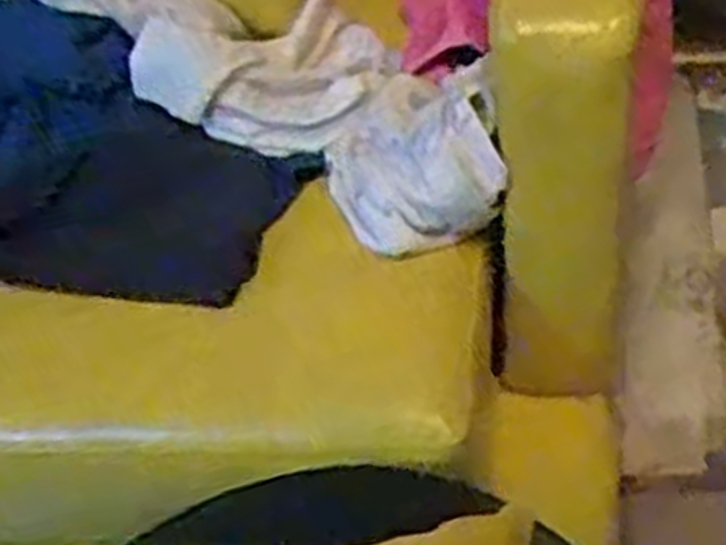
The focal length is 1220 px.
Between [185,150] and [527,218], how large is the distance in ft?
0.843

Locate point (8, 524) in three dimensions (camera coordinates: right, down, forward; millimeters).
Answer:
(-249, 181, 914)

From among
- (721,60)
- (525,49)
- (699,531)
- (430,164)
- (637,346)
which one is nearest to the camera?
(525,49)

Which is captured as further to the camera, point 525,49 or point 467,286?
point 467,286

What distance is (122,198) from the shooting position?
94.3cm

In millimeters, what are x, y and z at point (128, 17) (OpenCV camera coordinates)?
(-167, -186, 949)

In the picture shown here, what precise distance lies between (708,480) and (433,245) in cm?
46.9

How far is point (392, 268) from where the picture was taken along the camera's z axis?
884mm

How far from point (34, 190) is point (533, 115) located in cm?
36.8

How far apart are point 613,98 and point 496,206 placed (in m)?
0.113

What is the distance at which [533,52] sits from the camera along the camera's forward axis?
0.785 metres

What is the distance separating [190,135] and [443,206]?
20.4cm

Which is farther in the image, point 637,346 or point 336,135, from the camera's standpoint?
point 637,346

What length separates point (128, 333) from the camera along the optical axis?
861 mm

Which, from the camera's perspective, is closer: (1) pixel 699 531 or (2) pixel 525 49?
(2) pixel 525 49

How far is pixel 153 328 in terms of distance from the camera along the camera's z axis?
85.8 centimetres

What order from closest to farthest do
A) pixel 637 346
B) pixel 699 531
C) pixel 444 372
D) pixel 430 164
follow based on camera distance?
1. pixel 430 164
2. pixel 444 372
3. pixel 699 531
4. pixel 637 346

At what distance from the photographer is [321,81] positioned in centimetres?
95.8

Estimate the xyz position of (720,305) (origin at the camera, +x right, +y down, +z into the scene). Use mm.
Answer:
(412, 37, 1374)

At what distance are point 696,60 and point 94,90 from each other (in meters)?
0.891

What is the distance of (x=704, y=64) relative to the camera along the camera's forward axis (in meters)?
1.559

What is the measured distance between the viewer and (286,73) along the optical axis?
0.948 m

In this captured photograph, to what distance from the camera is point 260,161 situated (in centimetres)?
94.9
